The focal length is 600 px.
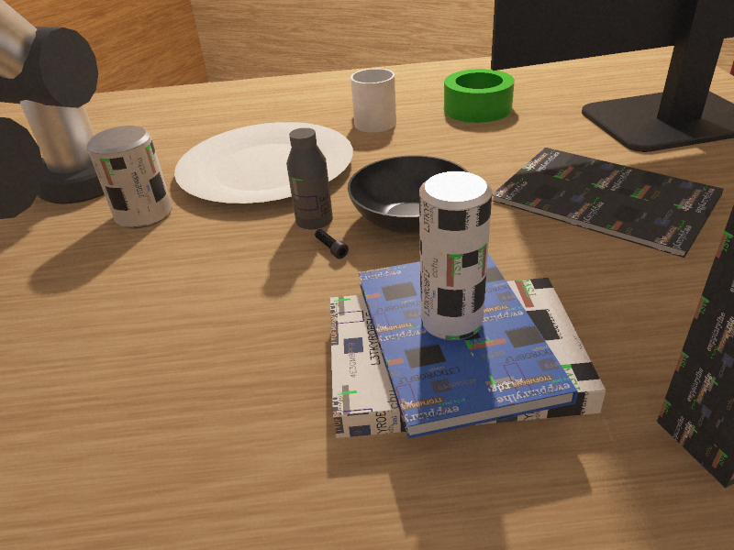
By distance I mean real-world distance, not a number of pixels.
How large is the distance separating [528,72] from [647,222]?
1.768 feet

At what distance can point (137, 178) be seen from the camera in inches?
28.18

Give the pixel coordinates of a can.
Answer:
(130, 176)

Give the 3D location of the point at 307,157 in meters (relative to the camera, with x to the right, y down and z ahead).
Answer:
(-0.067, -0.134, 0.676)

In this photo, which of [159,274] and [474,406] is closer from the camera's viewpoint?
[474,406]

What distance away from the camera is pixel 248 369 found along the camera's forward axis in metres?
0.545

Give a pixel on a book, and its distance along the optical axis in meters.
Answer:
[612, 199], 0.721 meters

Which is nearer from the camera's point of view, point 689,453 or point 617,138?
point 689,453

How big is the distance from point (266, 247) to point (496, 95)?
461 mm

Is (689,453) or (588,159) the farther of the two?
(588,159)

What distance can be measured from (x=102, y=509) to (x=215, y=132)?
68.3 centimetres

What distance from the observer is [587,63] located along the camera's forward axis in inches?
44.48

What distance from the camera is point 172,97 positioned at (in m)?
1.130

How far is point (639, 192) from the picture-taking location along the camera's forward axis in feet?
2.395

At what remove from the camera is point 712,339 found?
1.290 feet

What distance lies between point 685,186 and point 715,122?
0.694 ft

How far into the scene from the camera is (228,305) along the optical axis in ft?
2.036

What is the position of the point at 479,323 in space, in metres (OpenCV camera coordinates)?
(0.093, 0.040, 0.495)

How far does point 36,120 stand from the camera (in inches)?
30.43
